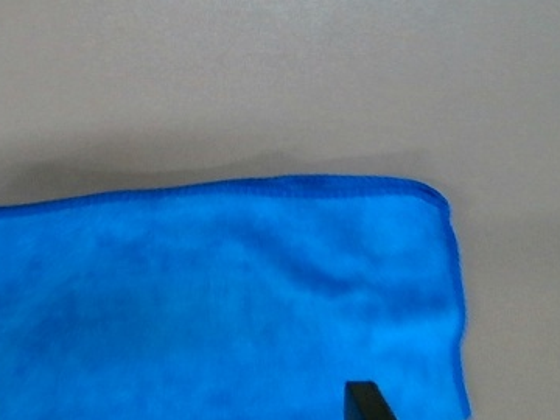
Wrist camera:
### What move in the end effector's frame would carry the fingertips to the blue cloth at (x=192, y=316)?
0.4 cm right, 3.2 cm down, 15.0 cm forward

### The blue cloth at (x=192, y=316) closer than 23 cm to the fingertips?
yep

